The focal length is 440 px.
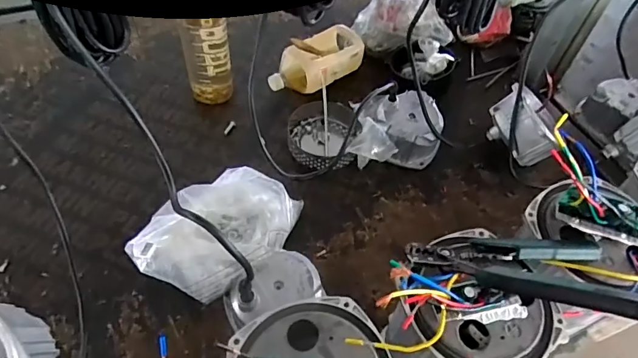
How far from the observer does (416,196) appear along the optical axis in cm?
76.3

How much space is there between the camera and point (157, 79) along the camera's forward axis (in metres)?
0.919

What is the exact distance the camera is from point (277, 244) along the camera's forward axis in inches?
22.53

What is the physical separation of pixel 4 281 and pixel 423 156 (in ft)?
2.239

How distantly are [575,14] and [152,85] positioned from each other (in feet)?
2.689

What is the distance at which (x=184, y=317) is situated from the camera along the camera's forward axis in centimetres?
61.1

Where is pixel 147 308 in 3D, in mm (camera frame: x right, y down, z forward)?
(-242, 183, 615)

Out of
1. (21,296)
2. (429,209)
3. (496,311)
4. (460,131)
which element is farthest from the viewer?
(460,131)

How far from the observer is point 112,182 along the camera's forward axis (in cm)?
73.9

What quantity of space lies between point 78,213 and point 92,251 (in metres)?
0.080

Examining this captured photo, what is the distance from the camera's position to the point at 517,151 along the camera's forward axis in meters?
0.760

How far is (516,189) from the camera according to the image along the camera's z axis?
0.784 meters

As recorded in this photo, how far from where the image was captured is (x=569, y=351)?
143.8 cm

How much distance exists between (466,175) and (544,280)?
471 millimetres

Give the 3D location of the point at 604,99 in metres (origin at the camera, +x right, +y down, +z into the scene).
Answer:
(0.554, -0.154, 0.848)

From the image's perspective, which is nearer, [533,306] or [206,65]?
[533,306]

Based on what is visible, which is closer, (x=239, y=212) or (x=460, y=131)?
(x=239, y=212)

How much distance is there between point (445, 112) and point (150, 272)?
637 mm

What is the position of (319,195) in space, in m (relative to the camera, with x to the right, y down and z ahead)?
(0.002, 0.029, 0.756)

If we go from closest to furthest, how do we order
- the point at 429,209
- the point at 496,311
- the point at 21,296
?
the point at 496,311 < the point at 21,296 < the point at 429,209

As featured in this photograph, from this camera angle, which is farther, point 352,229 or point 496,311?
point 352,229

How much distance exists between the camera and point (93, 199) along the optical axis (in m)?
0.713

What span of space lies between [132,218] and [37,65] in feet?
1.484
